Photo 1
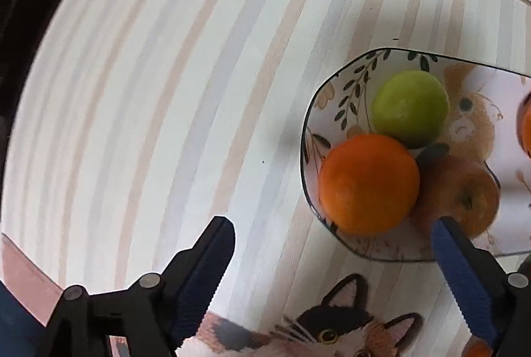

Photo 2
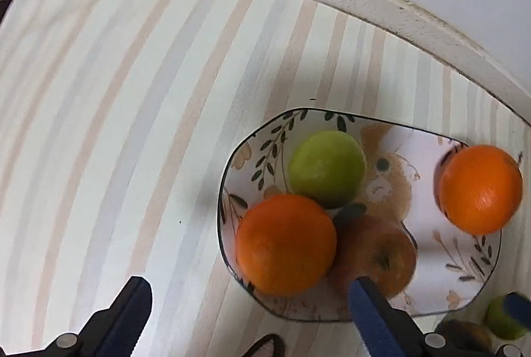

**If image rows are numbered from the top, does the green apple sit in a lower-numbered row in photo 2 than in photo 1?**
no

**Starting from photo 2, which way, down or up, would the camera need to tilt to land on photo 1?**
down

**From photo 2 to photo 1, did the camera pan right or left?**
left

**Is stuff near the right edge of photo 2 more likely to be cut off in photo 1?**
yes

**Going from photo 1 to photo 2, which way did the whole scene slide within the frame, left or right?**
left

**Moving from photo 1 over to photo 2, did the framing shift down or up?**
up

